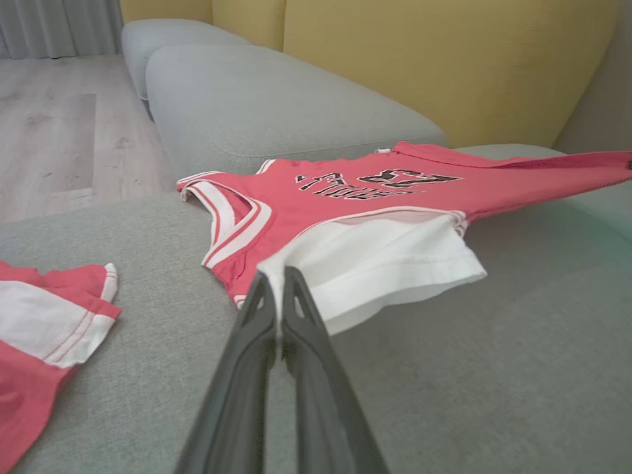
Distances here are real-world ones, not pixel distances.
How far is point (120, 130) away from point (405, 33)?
4.033 feet

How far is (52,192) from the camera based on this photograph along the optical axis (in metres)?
0.941

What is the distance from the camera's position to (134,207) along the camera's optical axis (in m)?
0.323

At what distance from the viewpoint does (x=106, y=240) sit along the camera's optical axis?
265 millimetres

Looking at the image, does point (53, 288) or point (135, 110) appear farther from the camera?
point (135, 110)

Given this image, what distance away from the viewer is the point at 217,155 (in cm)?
56.3

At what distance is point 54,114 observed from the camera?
1449 millimetres

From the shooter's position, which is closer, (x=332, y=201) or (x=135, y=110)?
(x=332, y=201)

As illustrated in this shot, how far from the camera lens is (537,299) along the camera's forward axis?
27.1cm

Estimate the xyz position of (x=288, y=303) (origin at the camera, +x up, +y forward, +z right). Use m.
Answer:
(-0.018, 0.085, -0.007)

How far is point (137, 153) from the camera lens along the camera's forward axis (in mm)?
1220

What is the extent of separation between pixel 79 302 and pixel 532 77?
0.871 m

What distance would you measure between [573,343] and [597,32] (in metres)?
0.801

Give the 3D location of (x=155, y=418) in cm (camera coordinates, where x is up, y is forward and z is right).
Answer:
(-9.6, 15.6, -8.5)

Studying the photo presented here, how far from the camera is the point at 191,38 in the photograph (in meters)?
1.381

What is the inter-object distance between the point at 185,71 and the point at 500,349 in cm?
100.8

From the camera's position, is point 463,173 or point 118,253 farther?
point 463,173

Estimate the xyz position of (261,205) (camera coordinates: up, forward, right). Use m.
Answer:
(0.030, 0.299, -0.051)

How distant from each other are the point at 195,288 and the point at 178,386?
7.5 cm

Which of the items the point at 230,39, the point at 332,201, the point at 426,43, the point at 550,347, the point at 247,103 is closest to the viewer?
the point at 550,347

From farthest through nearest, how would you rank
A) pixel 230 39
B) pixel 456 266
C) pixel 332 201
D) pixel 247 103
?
1. pixel 230 39
2. pixel 247 103
3. pixel 332 201
4. pixel 456 266

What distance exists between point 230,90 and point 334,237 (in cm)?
70.4

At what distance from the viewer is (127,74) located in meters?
2.174
